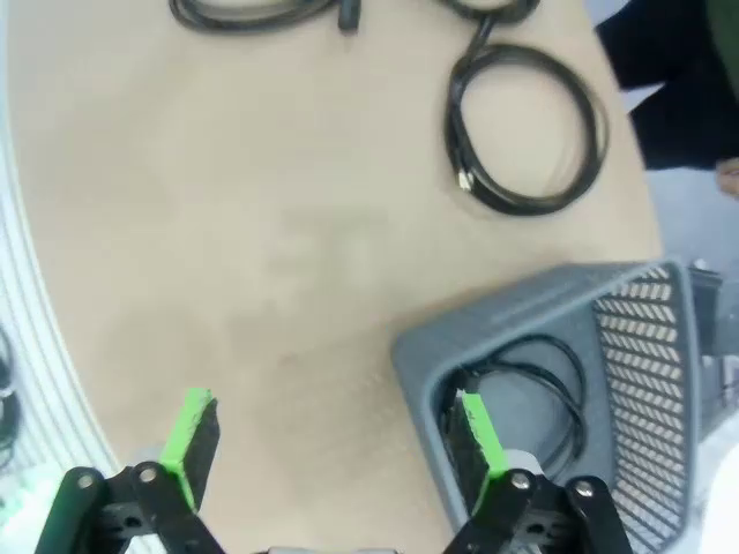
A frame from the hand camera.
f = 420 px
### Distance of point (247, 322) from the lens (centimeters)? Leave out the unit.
32.1

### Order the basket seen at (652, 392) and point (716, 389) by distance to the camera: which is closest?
basket seen at (652, 392)

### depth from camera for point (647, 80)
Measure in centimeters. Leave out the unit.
63.1

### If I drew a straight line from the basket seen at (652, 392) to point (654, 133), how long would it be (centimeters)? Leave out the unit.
58.0

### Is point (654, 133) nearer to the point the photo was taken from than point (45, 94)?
No.

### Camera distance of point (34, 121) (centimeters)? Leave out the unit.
27.1

